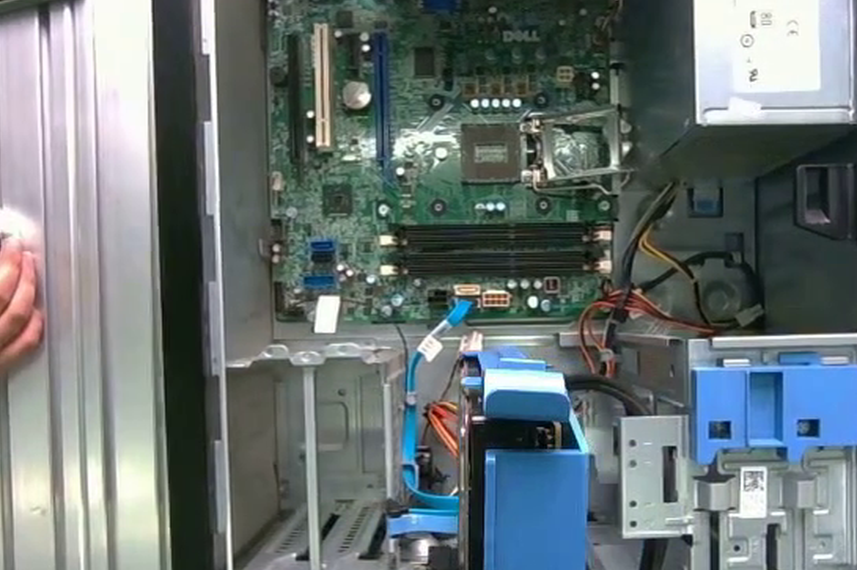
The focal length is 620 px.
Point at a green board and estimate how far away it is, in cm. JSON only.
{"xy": [445, 84], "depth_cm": 44.0}
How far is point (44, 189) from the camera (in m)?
0.463
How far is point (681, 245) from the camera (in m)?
0.454
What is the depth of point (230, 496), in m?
0.300
